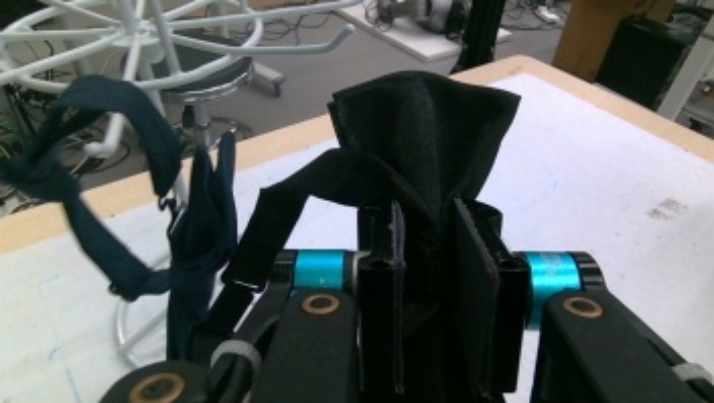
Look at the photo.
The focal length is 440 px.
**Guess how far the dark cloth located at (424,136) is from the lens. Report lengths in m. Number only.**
0.087

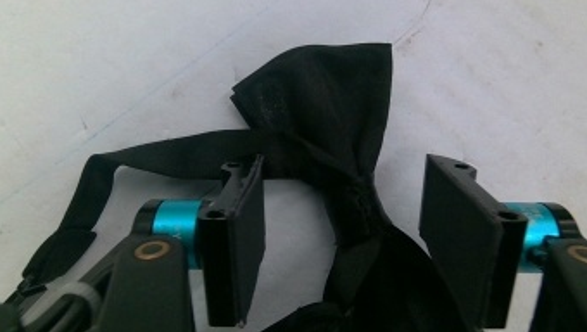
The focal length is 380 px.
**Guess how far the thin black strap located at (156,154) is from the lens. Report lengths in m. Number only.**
0.102

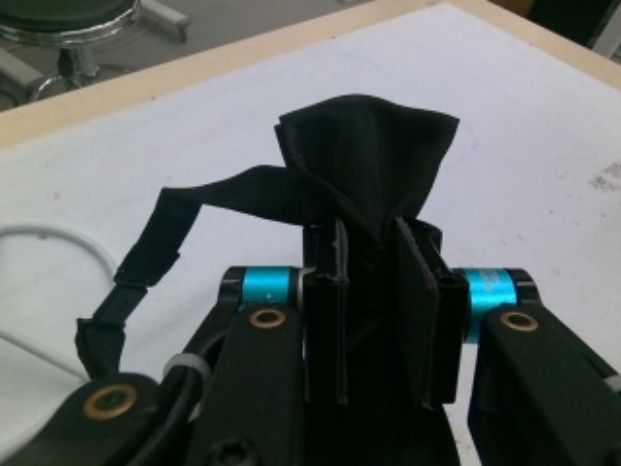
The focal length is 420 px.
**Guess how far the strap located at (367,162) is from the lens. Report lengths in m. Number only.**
0.086

